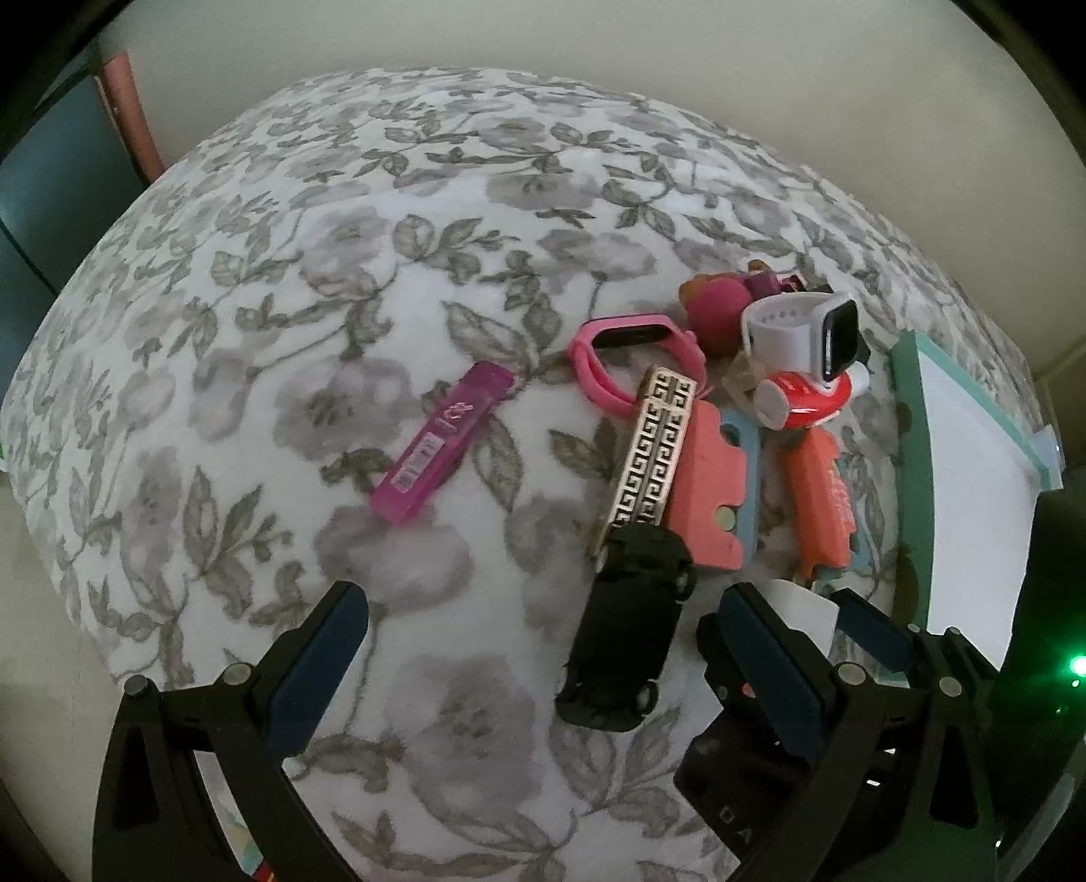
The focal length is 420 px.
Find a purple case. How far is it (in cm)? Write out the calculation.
Pixel: (441, 451)
Edge pixels: (385, 519), (500, 365)
Apparent span = √((500 - 385)² + (519 - 365)²) = 192 px
Actual span ≈ 8.0 cm
Depth = focal length × actual span / apparent span = 420 × 8.0 / 192 = 17.5 cm
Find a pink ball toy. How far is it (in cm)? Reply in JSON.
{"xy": [713, 305], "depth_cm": 17.4}
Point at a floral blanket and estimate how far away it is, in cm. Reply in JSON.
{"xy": [285, 285], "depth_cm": 19.9}
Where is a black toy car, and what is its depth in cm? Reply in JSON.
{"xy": [624, 631], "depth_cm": 12.7}
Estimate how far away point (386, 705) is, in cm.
13.5
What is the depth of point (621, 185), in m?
0.23
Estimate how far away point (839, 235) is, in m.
0.26
